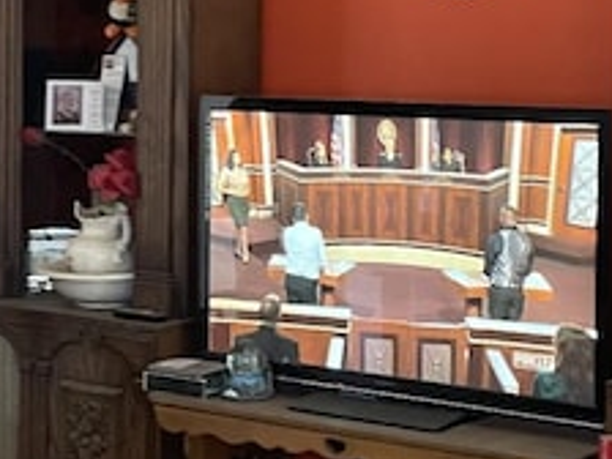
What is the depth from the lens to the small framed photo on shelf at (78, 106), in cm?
514.8
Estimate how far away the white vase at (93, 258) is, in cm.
503.9
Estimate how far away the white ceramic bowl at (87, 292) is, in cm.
500.8
